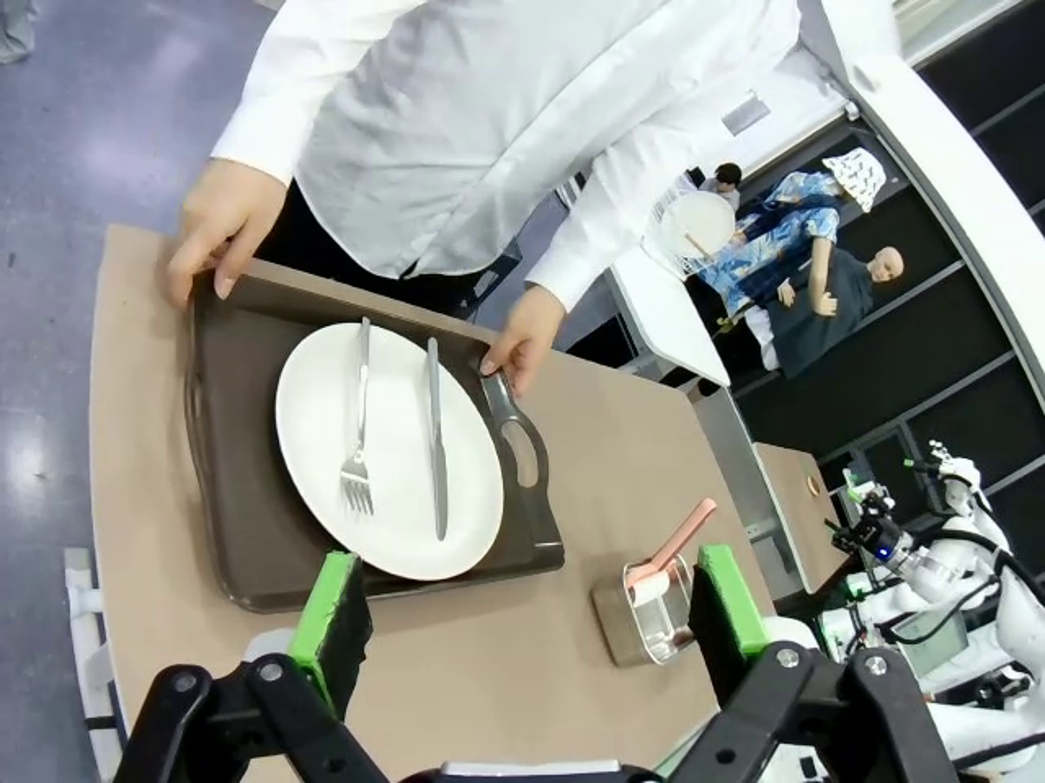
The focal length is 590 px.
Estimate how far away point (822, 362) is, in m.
4.332
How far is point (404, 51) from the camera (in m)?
0.495
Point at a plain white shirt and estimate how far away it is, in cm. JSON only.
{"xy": [426, 123], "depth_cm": 54.9}
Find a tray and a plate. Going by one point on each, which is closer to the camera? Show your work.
Tray: at (270, 545), depth ≈ 40.4 cm
Plate: at (317, 395), depth ≈ 49.2 cm
Depths: 40.4 < 49.2
Answer: tray
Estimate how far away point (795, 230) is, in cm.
185.1
